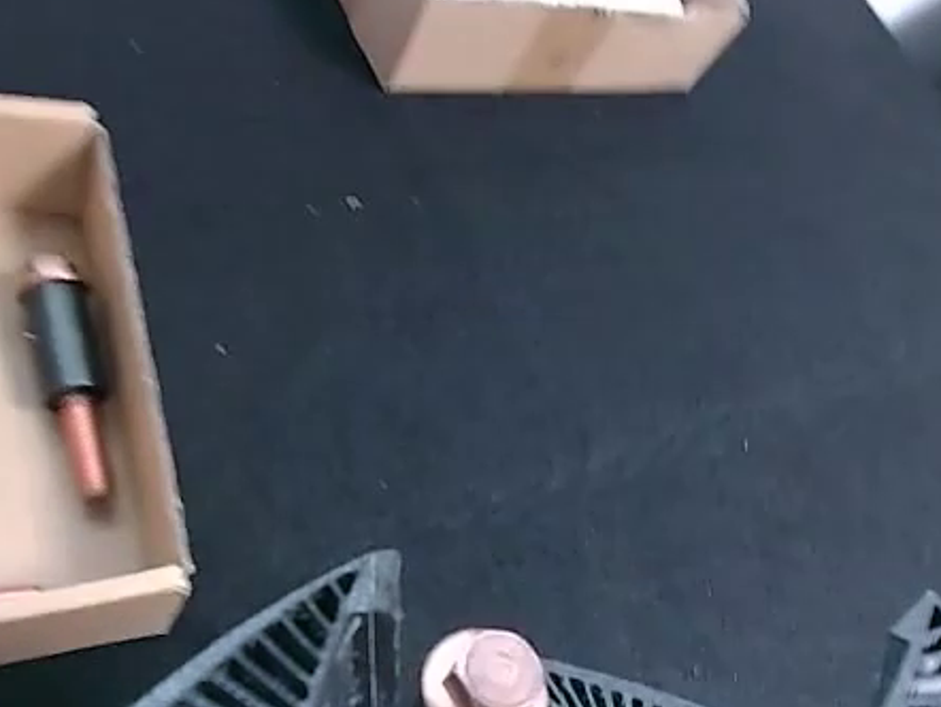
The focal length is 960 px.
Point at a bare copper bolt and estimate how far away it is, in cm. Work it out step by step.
Location: (484, 697)
Opposite edges: (422, 692), (546, 692)
Size in pixels = 546 - 422 = 124 px
Physical size: about 2.0 cm
Distance = focal length * physical size / size in pixels = 960 * 2.0 / 124 = 15.5 cm
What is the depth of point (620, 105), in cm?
48.1
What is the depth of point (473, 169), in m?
0.415
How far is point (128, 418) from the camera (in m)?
0.287
